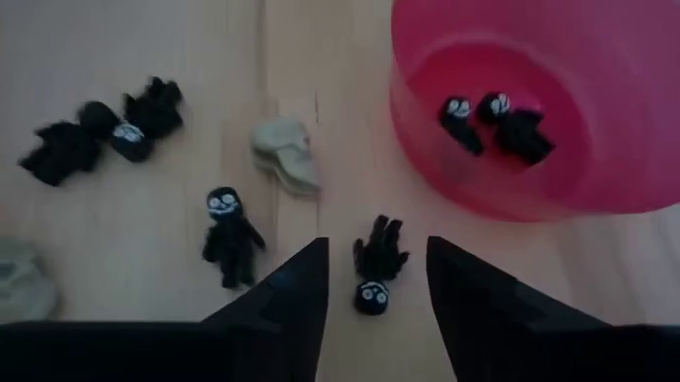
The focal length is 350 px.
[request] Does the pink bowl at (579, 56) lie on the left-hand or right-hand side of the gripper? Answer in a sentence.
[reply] For alignment with the pink bowl at (579, 56), the direction of travel is right.
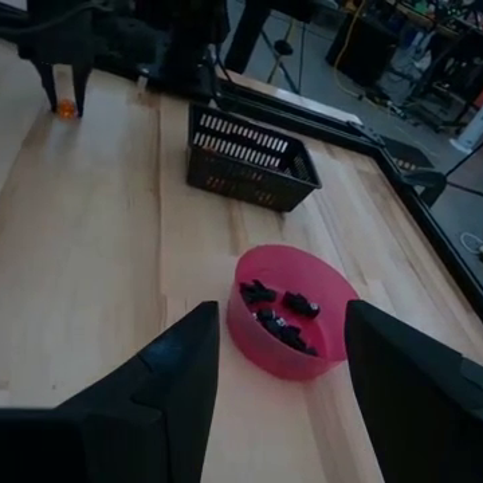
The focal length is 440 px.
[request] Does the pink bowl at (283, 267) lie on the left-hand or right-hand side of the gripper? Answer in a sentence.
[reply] For alignment with the pink bowl at (283, 267), the direction of travel is right.
